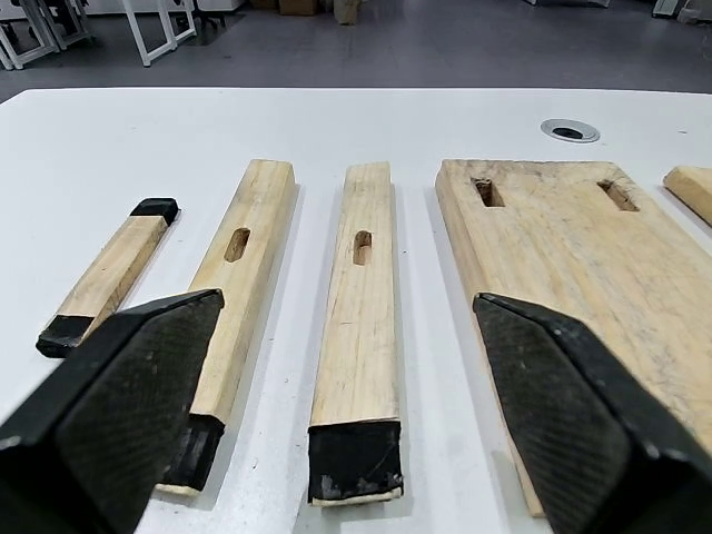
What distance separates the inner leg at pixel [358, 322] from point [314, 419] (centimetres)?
4.9

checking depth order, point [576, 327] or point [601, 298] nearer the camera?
point [576, 327]

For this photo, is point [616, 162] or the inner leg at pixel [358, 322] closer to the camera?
inner leg at pixel [358, 322]

